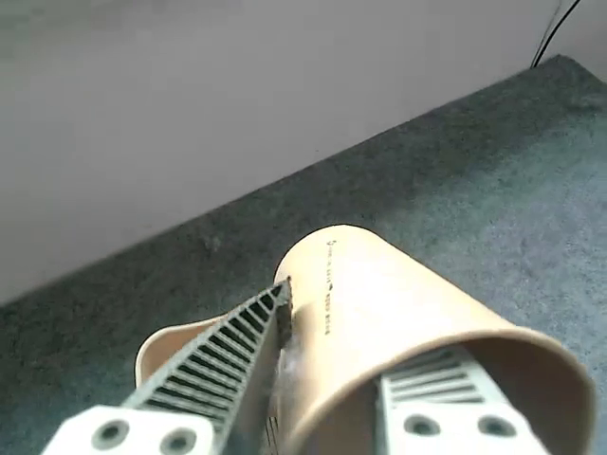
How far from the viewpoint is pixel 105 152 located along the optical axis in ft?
1.20

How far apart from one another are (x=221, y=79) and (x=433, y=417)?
35.0cm

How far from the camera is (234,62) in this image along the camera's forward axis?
36.6 cm

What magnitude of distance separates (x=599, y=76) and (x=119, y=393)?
79.6cm

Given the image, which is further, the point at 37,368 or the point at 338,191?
the point at 338,191

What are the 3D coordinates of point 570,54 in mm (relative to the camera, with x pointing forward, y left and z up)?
(618, -386, 249)

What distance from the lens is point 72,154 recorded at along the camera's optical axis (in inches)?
13.83

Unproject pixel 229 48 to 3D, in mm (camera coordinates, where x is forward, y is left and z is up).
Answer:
(356, 61, 147)

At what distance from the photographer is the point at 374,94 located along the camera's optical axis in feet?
1.57

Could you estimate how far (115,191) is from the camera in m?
0.40

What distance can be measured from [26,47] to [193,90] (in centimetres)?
12.2

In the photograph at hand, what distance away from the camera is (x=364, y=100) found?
1.564 ft

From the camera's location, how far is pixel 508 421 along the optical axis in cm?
7.4

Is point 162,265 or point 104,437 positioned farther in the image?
point 162,265

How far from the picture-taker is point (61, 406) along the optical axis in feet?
1.15

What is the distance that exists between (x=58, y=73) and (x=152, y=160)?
0.11 metres

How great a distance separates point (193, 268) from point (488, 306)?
0.28 m

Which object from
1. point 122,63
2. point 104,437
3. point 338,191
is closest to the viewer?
point 104,437

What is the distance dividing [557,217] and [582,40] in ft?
1.11

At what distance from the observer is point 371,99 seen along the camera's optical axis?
1.576ft

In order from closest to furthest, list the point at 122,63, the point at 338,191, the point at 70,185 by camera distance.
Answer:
the point at 122,63 < the point at 70,185 < the point at 338,191

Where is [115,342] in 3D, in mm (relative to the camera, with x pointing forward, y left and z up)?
(383, 167, -103)

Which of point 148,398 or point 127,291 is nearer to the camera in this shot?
point 148,398
